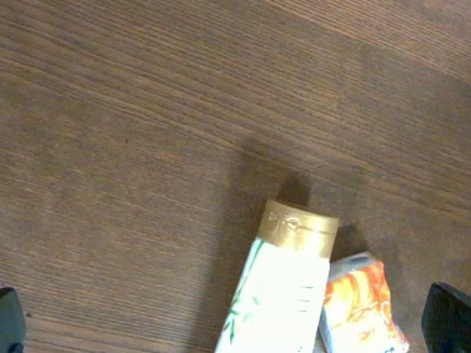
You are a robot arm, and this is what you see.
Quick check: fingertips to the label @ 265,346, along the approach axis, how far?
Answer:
10.0 cm.
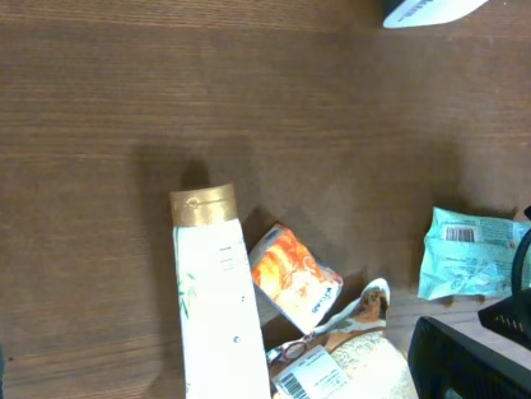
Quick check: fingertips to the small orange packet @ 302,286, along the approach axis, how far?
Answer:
19.0 cm.
